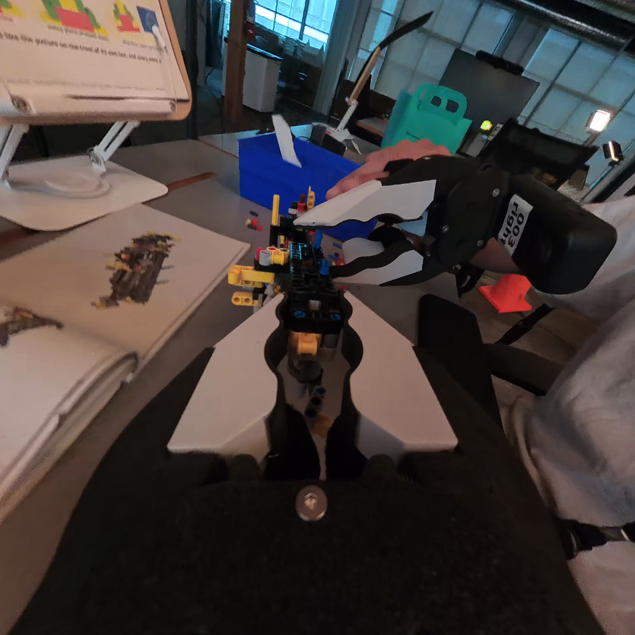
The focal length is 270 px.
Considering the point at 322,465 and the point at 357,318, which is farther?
the point at 322,465

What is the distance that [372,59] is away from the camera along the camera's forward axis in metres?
1.166

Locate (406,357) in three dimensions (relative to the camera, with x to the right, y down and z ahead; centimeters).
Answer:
(3.0, 1.3, 8.9)

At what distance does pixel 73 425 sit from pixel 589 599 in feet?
1.395

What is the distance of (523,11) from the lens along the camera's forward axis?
4.431 meters

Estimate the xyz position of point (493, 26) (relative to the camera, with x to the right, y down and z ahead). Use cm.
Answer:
(322.4, -530.9, 486.8)

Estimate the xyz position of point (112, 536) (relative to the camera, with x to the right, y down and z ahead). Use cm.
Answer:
(-3.7, 4.0, 4.8)

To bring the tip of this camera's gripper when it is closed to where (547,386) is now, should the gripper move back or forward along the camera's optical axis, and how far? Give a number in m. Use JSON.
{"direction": "forward", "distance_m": 0.286}

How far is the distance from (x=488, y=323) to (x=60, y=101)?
7.338 feet

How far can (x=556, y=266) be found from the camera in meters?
0.151

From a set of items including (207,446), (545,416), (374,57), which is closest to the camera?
(207,446)

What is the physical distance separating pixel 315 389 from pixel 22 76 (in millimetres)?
400

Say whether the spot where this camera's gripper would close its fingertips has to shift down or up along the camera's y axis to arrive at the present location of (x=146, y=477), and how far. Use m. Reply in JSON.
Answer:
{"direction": "down", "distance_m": 0.049}

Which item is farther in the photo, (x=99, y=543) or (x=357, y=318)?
(x=357, y=318)

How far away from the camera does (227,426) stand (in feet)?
0.220

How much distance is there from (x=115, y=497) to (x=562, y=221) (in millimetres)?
223

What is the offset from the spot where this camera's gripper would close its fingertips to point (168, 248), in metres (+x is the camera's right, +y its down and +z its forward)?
(-0.208, -0.082, 0.219)

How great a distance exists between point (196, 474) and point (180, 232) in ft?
1.391

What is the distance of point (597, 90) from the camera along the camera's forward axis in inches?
189.10

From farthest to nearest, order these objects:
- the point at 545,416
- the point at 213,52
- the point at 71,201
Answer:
the point at 213,52, the point at 71,201, the point at 545,416

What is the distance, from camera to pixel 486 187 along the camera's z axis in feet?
0.633

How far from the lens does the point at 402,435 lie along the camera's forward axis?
65 mm

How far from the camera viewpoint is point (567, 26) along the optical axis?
4334 mm

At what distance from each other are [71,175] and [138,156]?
177 mm

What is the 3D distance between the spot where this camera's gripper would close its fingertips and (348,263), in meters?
0.075

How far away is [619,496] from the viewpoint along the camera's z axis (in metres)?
0.233

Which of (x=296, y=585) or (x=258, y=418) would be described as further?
(x=258, y=418)
